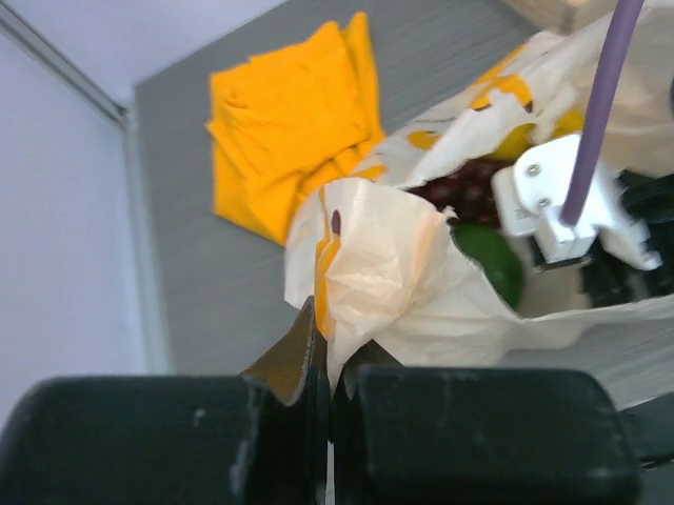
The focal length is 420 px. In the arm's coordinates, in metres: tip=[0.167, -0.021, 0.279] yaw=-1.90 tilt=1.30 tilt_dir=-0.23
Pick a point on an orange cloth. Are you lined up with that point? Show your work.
Orange cloth: pixel (285, 117)
Where the gripper would land if lowered straight down: (422, 382)
Offset right in the picture ≈ -0.149 m
Offset up in the picture ≈ 0.340 m
Picture right, in the arm's axes = (cos(yaw), sin(yaw)) = (cos(-1.90), sin(-1.90)) = (-0.323, -0.946)
Picture up, in the arm's axes = (-sin(yaw), cos(yaw)) = (0.946, -0.323)
Move = offset right × picture right + offset up × picture up = -0.149 × (-0.323, -0.946) + 0.340 × (0.946, -0.323) = (0.370, 0.031) m
New position = tip + move = (0.167, -0.021) + (0.370, 0.031) = (0.537, 0.010) m
Length of the move = √(0.370² + 0.031²) = 0.371 m
Lined up (within 0.02 m)? 0.371 ≥ 0.02, so no
